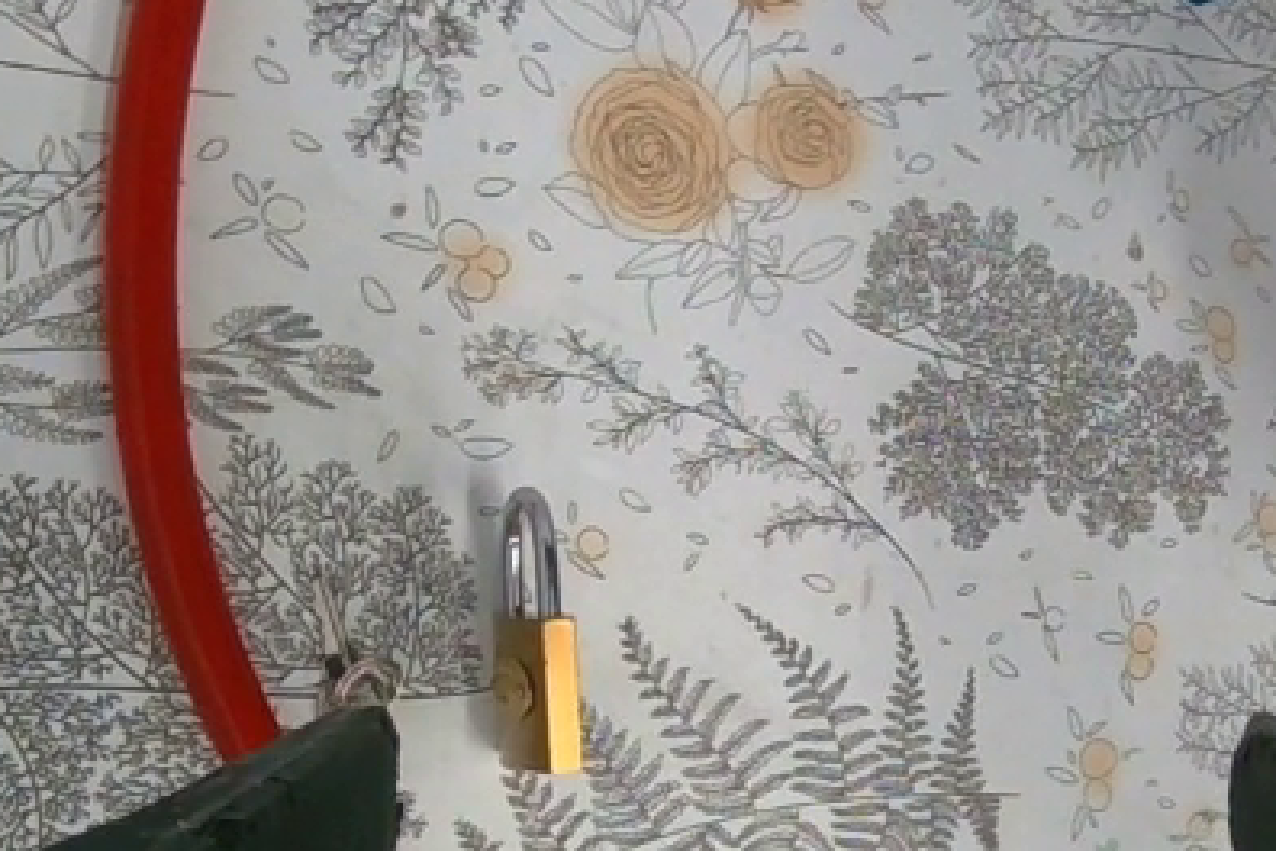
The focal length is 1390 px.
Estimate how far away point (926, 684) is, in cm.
35.6
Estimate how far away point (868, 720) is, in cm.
34.8
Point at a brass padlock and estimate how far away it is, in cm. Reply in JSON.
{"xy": [536, 636], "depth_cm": 27.9}
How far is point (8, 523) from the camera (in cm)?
25.9
